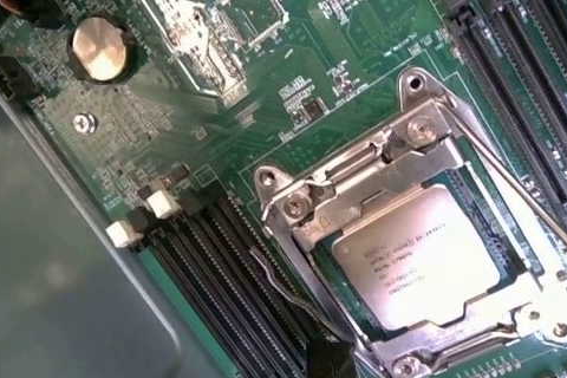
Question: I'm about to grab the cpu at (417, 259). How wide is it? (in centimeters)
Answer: Roughly 4.3 cm.

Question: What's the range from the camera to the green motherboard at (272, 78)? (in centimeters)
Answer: Estimated at 14.9 cm.

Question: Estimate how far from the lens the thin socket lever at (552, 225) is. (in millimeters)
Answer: About 142 mm from the camera.

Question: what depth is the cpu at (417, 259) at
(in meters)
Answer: Estimated at 0.148 m.

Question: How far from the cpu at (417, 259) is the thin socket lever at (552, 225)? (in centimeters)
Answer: My estimate is 4.2 cm.

